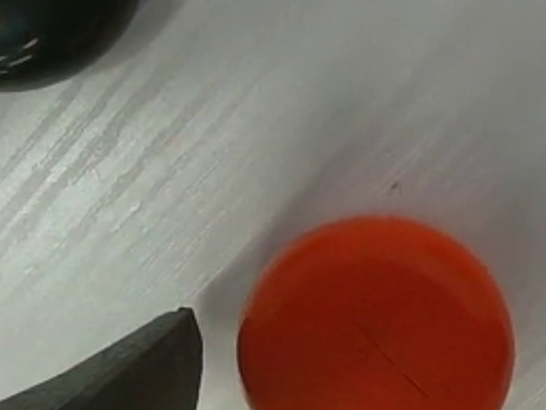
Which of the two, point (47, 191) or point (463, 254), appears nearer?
point (463, 254)

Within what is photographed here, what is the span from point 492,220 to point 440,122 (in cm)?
2.1

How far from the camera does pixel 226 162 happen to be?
5.99 inches

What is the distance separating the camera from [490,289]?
0.134 meters

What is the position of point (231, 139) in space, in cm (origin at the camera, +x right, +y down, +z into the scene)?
(-0.7, -1.2, 15.1)

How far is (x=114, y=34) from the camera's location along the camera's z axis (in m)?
0.140

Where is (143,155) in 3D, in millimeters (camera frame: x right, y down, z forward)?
(-23, -9, 154)

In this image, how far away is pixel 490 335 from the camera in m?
0.133

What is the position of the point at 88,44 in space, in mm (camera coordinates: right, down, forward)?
(-28, -25, 137)

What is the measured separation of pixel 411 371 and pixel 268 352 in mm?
24

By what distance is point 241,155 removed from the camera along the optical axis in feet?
0.497

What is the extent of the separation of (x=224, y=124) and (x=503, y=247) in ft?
0.182

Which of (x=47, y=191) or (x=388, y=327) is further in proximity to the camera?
(x=47, y=191)

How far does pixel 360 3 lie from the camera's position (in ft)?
0.468

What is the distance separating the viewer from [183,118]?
0.152m

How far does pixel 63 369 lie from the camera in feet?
0.543

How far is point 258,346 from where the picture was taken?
14.0 centimetres

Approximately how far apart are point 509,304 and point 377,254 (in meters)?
0.034

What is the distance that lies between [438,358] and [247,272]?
0.041 meters

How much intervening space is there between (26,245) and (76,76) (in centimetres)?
3.3
